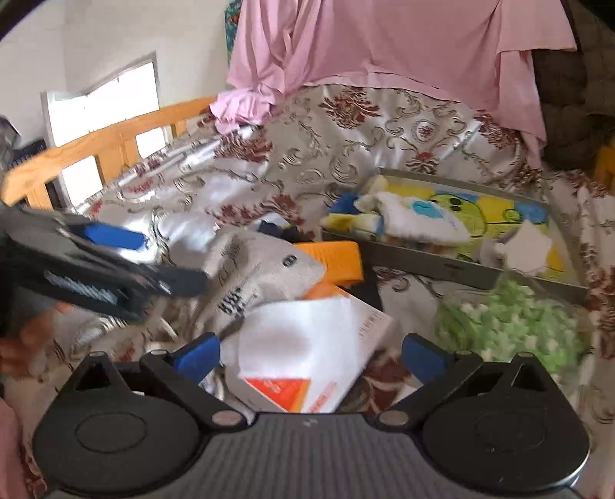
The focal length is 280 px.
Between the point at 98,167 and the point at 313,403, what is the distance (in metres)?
0.607

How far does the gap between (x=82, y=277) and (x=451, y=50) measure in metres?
1.091

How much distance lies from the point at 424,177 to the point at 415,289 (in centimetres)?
28.3

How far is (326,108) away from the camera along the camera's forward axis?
2.062 feet

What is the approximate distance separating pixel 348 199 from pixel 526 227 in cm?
26.0

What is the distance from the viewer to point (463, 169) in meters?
0.487

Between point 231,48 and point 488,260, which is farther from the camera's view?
point 231,48

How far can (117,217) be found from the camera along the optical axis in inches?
11.17

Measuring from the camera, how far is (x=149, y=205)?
1.121 feet

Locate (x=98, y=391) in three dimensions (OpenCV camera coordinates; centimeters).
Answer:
(-5.5, 3.3, 5.3)

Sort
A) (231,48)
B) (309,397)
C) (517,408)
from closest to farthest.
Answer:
(517,408) < (309,397) < (231,48)

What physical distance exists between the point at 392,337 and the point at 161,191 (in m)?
0.364

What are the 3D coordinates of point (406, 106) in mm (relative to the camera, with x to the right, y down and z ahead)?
(229, -389, 586)

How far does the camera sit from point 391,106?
0.594 m

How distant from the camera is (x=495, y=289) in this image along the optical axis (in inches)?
8.64

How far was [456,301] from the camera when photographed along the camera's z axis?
0.721 ft

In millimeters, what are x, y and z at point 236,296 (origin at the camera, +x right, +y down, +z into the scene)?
(-55, 22, 202)

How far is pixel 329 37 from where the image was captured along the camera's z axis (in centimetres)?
76.6

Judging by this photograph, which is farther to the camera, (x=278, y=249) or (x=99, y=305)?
(x=278, y=249)

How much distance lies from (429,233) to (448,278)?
0.180 ft

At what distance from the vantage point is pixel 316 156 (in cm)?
54.2

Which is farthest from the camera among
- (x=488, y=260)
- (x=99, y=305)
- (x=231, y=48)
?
(x=231, y=48)

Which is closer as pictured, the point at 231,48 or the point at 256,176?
the point at 256,176
